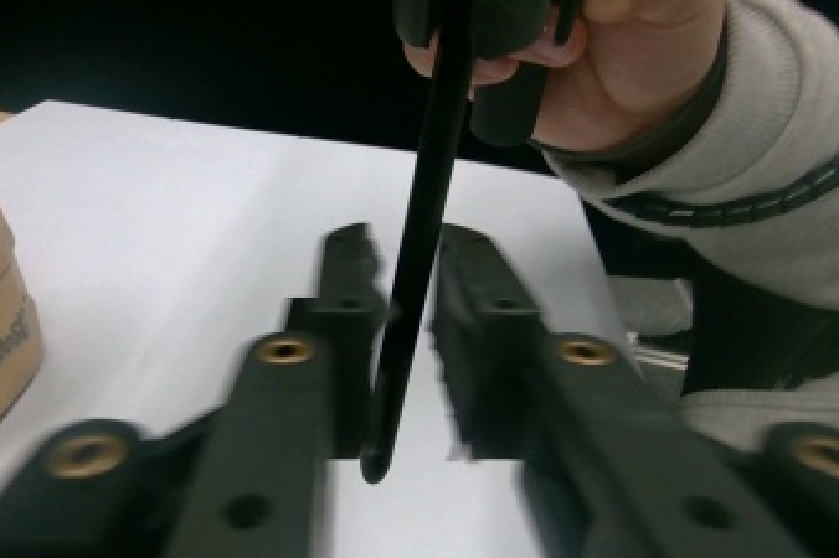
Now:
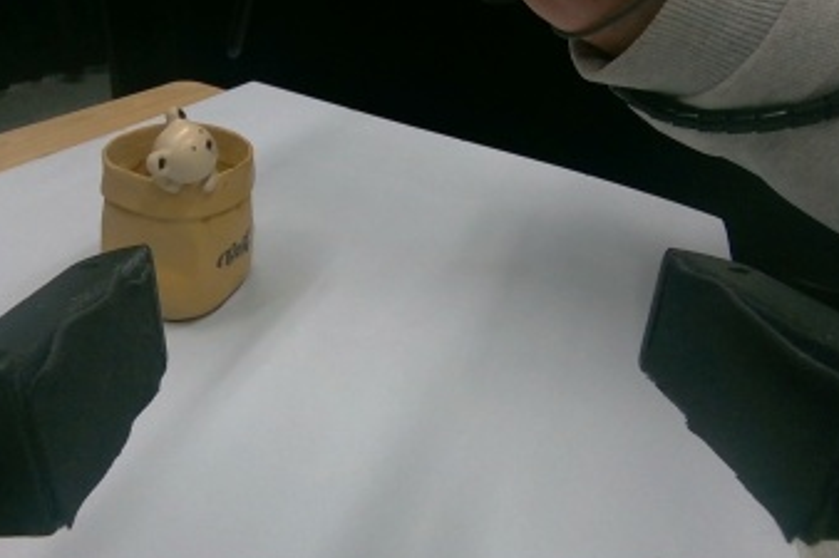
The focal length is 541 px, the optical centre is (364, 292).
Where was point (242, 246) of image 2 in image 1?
[14, 336]
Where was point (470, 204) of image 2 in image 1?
[316, 212]
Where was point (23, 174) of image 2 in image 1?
out of view
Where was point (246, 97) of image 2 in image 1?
[38, 122]
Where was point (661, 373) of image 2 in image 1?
on the gripper
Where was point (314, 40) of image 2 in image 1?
[126, 42]
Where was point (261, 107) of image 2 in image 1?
[57, 132]
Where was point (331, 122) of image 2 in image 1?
[148, 138]
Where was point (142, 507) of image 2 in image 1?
out of view
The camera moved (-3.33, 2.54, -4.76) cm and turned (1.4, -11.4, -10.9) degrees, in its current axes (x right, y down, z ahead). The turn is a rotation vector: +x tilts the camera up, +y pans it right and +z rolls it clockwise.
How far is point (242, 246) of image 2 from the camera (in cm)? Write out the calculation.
Match in image 1: (14, 336)
Lens distortion: small
Corrected for the turn = (14, 336) rotated by (-1.4, 11.4, 10.9) degrees = (147, 293)
Shift in x = 147 - 242 = -95 px
Pixels from centre = 147 - 364 = -217 px
Depth = (focal length * move right - pixels from centre * move ahead) / shift = (541 * (-3.33) - (-217) * (-4.76)) / (-95) = (-1801.53 - 1032.92) / (-95) = -2834.45 / (-95) = 29.8 cm
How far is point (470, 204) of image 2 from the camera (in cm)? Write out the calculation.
Match in image 1: (316, 212)
Lens distortion: small
Corrected for the turn = (316, 212) rotated by (-1.4, 11.4, 10.9) degrees = (438, 228)
Shift in x = 438 - 470 = -32 px
Pixels from centre = 438 - 364 = 74 px
Depth = (focal length * move right - pixels from centre * move ahead) / shift = (541 * (-3.33) - 74 * (-4.76)) / (-32) = (-1801.53 - (-352.24)) / (-32) = -1449.29 / (-32) = 45.3 cm
